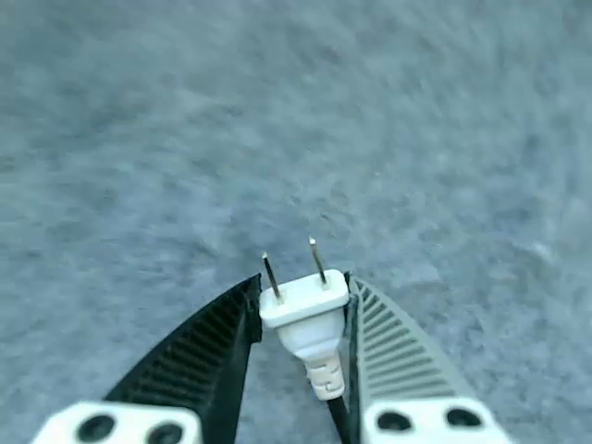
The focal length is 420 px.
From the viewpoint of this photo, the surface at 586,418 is 133 mm away.
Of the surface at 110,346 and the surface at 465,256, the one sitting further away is the surface at 110,346.
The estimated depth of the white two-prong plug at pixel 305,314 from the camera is 115 mm.
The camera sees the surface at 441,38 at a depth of 129 mm.
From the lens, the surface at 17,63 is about 166 mm away.
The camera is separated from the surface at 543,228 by 129 mm.
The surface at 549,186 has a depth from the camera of 127 mm.
